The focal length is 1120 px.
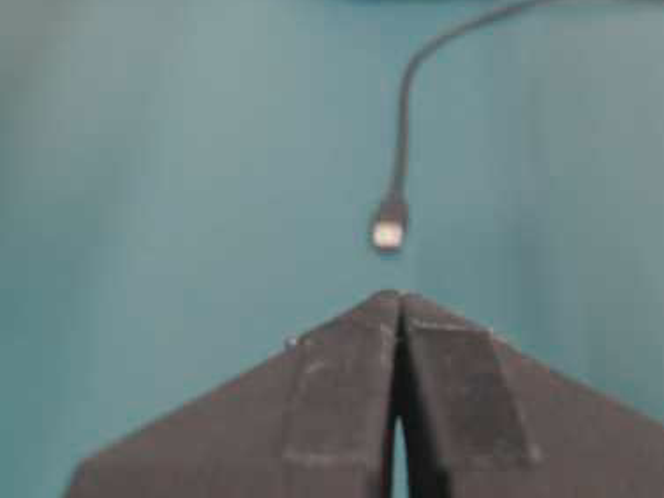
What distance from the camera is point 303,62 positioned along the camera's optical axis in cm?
64.0

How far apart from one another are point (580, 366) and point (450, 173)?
0.137 meters

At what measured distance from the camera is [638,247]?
1.715 ft

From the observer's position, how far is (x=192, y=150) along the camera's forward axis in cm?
58.5

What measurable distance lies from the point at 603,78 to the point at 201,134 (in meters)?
0.224

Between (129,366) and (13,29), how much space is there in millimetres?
586

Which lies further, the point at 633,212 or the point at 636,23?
the point at 636,23

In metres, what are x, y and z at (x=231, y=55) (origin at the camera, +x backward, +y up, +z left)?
(-0.647, 0.111, 0.058)

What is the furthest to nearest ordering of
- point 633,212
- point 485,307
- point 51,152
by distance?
point 51,152, point 633,212, point 485,307

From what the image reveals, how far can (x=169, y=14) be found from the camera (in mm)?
681

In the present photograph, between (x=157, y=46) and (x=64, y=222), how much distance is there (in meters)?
0.155

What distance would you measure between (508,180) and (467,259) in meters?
0.062

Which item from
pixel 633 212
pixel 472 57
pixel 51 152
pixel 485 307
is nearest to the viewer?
pixel 485 307

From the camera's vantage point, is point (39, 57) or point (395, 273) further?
point (39, 57)

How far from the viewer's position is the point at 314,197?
555 mm

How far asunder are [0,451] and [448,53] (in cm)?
56.9

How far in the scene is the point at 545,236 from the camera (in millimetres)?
530

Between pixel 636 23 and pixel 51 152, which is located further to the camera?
pixel 636 23

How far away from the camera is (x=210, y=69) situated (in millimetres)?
638

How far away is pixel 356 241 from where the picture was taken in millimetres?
531

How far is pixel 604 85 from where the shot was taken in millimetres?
616

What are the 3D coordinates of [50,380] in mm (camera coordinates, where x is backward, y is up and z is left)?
(-117, -14, 29)

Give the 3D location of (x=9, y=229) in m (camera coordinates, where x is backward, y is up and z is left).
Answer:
(-0.545, 0.009, 0.155)
